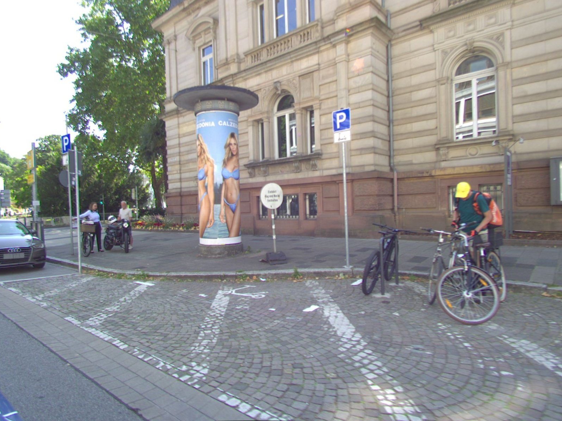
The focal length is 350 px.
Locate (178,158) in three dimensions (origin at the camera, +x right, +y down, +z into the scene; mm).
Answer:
(-5896, -2917, 19861)

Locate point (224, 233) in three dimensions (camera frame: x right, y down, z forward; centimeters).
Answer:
(-153, 60, 933)

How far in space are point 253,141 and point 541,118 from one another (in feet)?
30.5

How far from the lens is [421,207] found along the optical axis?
11648 millimetres

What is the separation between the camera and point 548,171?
378 inches

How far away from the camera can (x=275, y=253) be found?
9459 millimetres

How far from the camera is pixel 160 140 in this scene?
21.5 m

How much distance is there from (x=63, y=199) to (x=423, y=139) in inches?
1766

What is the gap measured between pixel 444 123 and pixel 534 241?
4312 mm

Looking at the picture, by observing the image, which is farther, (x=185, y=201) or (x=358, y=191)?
(x=185, y=201)

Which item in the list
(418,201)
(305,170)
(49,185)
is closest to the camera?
(418,201)

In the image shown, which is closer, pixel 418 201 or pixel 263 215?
pixel 418 201

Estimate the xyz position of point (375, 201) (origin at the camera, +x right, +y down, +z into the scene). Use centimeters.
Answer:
(295, -28, 1119)

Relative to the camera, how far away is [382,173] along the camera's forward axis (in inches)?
438

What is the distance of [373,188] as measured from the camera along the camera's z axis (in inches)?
441

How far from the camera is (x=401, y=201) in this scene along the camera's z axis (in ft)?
39.2

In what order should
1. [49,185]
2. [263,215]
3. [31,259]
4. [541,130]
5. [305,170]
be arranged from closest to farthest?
[31,259], [541,130], [305,170], [263,215], [49,185]

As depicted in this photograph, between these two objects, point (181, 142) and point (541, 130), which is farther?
point (181, 142)

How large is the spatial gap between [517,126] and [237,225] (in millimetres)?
8141

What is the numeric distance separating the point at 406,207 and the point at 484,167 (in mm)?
2504

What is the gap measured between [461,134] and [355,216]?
4223 millimetres

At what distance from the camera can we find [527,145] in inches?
392

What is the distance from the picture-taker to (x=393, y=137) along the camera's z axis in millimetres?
12084
